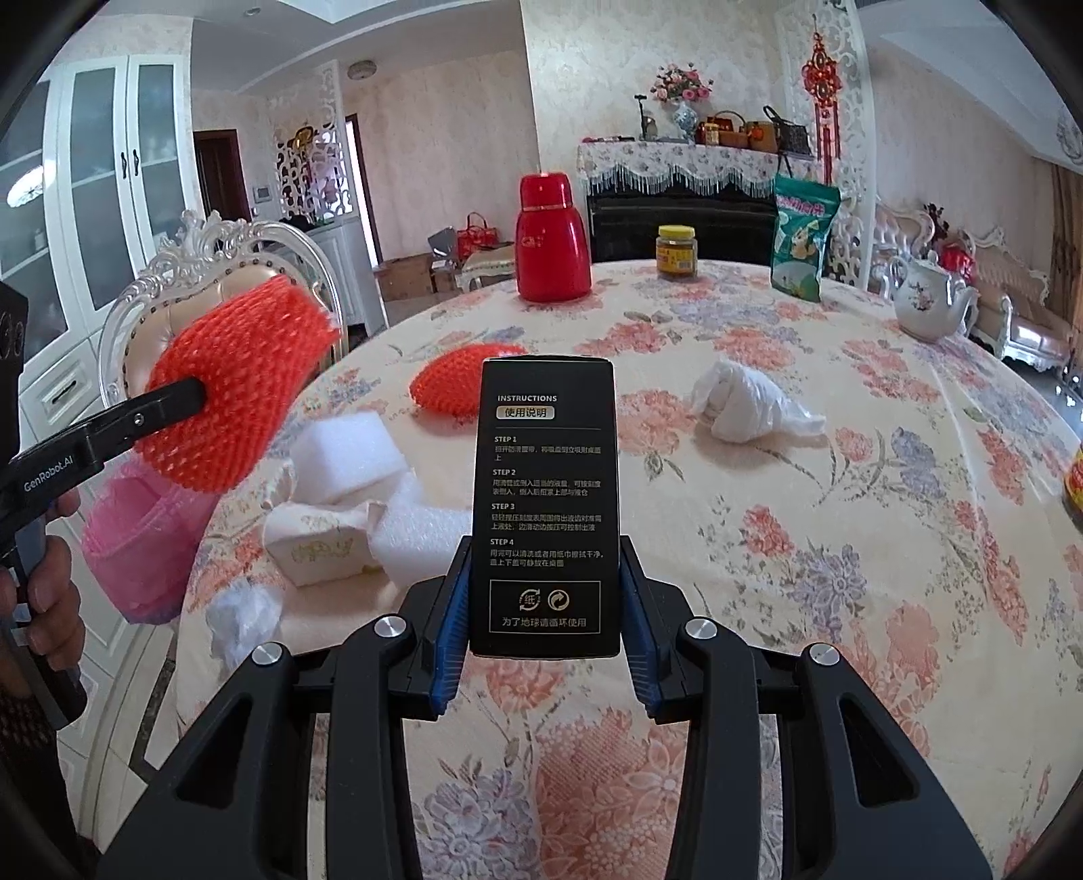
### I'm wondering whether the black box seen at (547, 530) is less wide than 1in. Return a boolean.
False

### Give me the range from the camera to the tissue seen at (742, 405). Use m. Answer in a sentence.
The camera sees the tissue seen at (742, 405) at a depth of 0.315m.

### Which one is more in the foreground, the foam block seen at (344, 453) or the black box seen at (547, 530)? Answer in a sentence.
Measured from the camera, the closer of the foam block seen at (344, 453) and the black box seen at (547, 530) is the black box.

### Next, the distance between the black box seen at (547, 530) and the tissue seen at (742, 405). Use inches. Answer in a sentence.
Going straight from the black box seen at (547, 530) to the tissue seen at (742, 405) covers 10.7in.

